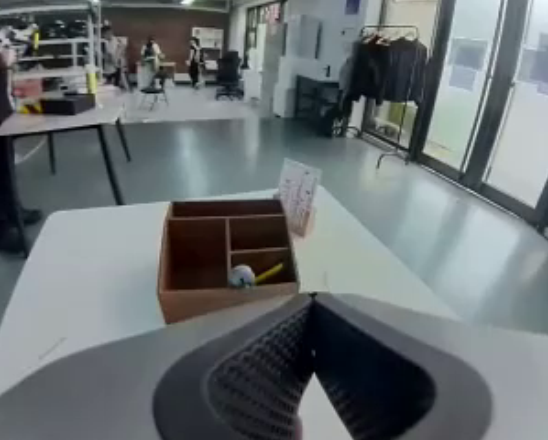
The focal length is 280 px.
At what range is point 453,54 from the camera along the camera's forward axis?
2.118 meters

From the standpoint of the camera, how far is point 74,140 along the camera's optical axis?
9.296 ft

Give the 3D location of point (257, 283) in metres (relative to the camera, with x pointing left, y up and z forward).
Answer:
(0.026, -0.098, 0.435)

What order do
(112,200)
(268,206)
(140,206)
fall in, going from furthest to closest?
(112,200) > (140,206) > (268,206)

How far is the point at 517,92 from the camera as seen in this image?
170.7 centimetres

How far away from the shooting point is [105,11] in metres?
4.120

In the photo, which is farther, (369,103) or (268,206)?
(369,103)

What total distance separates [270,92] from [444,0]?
3087 mm

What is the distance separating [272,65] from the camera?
415.6 centimetres

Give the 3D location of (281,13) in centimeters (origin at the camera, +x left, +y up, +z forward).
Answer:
(-5.6, 373.1, 417.1)

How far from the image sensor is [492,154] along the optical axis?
2118mm

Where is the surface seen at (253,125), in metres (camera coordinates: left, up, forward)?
(0.305, 1.329, 3.785)

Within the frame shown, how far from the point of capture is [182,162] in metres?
2.638

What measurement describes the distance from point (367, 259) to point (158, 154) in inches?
106.98

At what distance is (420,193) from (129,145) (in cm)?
311.1

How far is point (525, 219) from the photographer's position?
1955 mm

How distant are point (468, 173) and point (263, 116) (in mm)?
3115

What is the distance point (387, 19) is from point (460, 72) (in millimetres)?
1309

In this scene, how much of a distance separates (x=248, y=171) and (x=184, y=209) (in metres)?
2.129

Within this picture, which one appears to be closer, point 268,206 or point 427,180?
point 268,206

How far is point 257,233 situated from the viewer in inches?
18.22

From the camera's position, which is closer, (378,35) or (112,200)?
(112,200)

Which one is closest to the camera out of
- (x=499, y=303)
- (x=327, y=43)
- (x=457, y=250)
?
(x=499, y=303)
